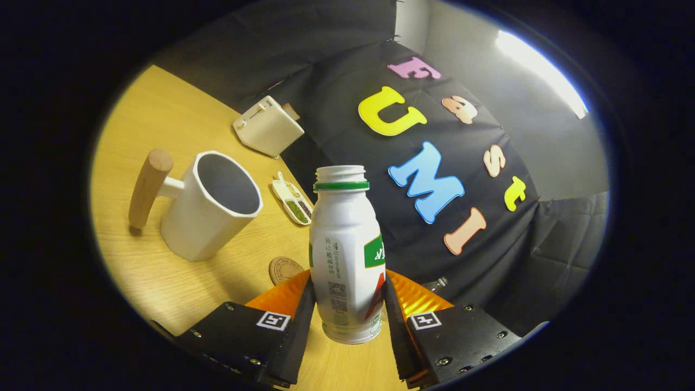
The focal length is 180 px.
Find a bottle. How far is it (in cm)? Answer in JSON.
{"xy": [346, 245], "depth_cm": 9.9}
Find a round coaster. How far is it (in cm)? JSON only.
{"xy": [283, 267], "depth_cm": 23.8}
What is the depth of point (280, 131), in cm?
47.9
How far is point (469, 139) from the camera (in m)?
0.720
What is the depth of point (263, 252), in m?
0.233
